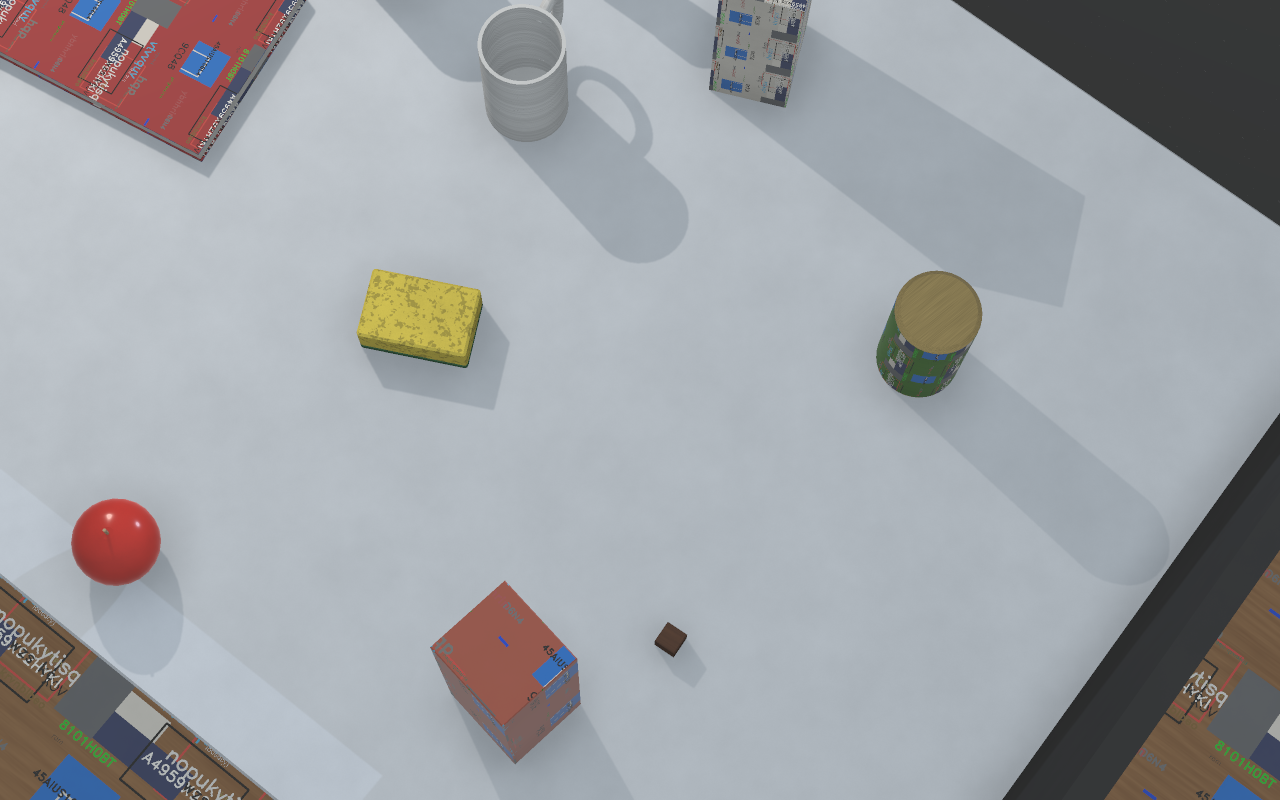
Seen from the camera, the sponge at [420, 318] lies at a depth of 1.69 meters.
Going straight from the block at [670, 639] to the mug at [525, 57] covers 0.50 meters.
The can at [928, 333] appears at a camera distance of 1.60 meters.
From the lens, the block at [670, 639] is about 1.63 meters away.
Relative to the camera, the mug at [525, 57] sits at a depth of 1.76 meters.
